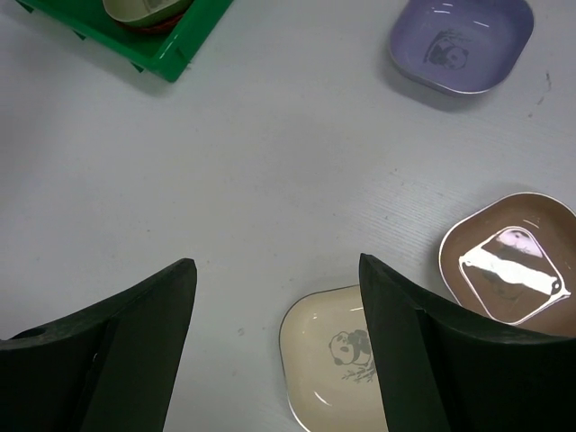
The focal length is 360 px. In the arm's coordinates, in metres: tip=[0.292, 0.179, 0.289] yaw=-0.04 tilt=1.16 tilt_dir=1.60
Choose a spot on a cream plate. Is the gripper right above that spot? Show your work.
Cream plate: pixel (330, 375)
Spot straight below the gripper: (325, 299)
Error right in the image ≈ 0.002 m
Error up in the image ≈ -0.079 m
Image right, in the arm's axes = (cos(yaw), sin(yaw)) = (cos(-0.04), sin(-0.04)) = (0.999, -0.040)
Image up, in the arm's axes = (-sin(yaw), cos(yaw)) = (0.040, 0.999)
Move = error right × image right + error up × image up = 0.002 × (0.999, -0.040) + (-0.079) × (0.040, 0.999) = (-0.001, -0.079) m
Target = tip + move = (0.292, 0.179) + (-0.001, -0.079) = (0.291, 0.100) m
Distance to move = √((-0.001)² + (-0.079)²) = 0.079 m
Lined up (within 0.02 m)? 0.079 ≥ 0.02, so no
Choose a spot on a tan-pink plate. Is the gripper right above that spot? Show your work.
Tan-pink plate: pixel (508, 256)
Spot straight below the gripper: (325, 299)
Error right in the image ≈ 0.196 m
Error up in the image ≈ 0.040 m
Image right, in the arm's axes = (cos(yaw), sin(yaw)) = (cos(-0.04), sin(-0.04)) = (0.999, -0.040)
Image up, in the arm's axes = (-sin(yaw), cos(yaw)) = (0.040, 0.999)
Move = error right × image right + error up × image up = 0.196 × (0.999, -0.040) + 0.040 × (0.040, 0.999) = (0.197, 0.032) m
Target = tip + move = (0.292, 0.179) + (0.197, 0.032) = (0.489, 0.211) m
Distance to move = √(0.197² + 0.032²) = 0.200 m
Lined up (within 0.02 m)? 0.200 ≥ 0.02, so no
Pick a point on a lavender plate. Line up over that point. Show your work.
Lavender plate: pixel (459, 47)
Spot straight below the gripper: (325, 299)
Error right in the image ≈ 0.178 m
Error up in the image ≈ 0.300 m
Image right, in the arm's axes = (cos(yaw), sin(yaw)) = (cos(-0.04), sin(-0.04)) = (0.999, -0.040)
Image up, in the arm's axes = (-sin(yaw), cos(yaw)) = (0.040, 0.999)
Move = error right × image right + error up × image up = 0.178 × (0.999, -0.040) + 0.300 × (0.040, 0.999) = (0.190, 0.293) m
Target = tip + move = (0.292, 0.179) + (0.190, 0.293) = (0.482, 0.472) m
Distance to move = √(0.190² + 0.293²) = 0.349 m
Lined up before moving (within 0.02 m)? 0.349 ≥ 0.02, so no
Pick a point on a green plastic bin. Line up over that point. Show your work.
Green plastic bin: pixel (165, 54)
Spot straight below the gripper: (325, 299)
Error right in the image ≈ -0.182 m
Error up in the image ≈ 0.296 m
Image right, in the arm's axes = (cos(yaw), sin(yaw)) = (cos(-0.04), sin(-0.04)) = (0.999, -0.040)
Image up, in the arm's axes = (-sin(yaw), cos(yaw)) = (0.040, 0.999)
Move = error right × image right + error up × image up = -0.182 × (0.999, -0.040) + 0.296 × (0.040, 0.999) = (-0.170, 0.303) m
Target = tip + move = (0.292, 0.179) + (-0.170, 0.303) = (0.122, 0.482) m
Distance to move = √((-0.170)² + 0.303²) = 0.347 m
Lined up before moving (within 0.02 m)? 0.347 ≥ 0.02, so no
